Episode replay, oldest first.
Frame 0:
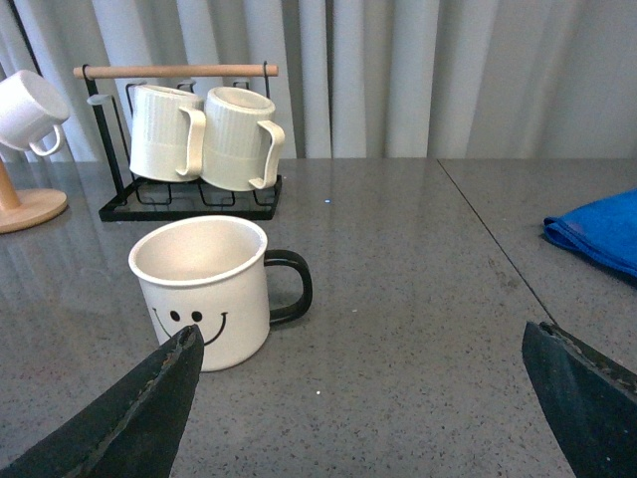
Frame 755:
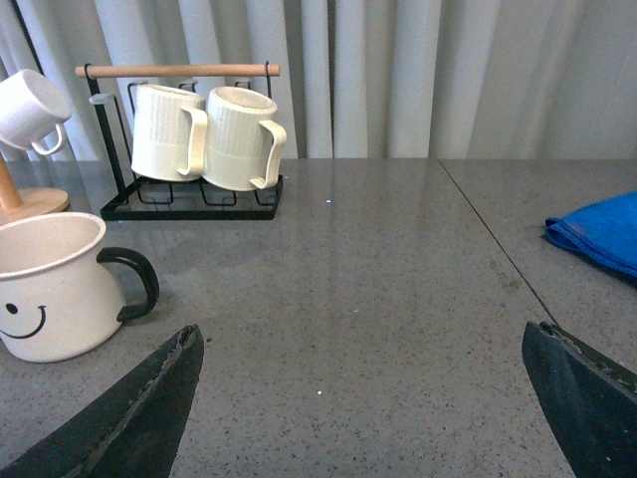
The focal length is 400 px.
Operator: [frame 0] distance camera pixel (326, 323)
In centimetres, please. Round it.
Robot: 34
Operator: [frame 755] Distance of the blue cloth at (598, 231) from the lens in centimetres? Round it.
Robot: 42
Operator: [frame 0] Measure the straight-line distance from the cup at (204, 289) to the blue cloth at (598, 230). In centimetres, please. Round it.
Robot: 42
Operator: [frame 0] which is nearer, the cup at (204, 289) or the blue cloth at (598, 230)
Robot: cup
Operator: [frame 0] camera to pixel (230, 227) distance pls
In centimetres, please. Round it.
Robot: 32
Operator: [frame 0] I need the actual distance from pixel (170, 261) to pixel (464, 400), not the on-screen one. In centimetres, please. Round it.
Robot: 24
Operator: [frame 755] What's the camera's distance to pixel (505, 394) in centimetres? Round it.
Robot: 27
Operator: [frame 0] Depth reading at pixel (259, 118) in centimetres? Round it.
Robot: 43
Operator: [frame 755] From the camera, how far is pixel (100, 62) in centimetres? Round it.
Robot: 68
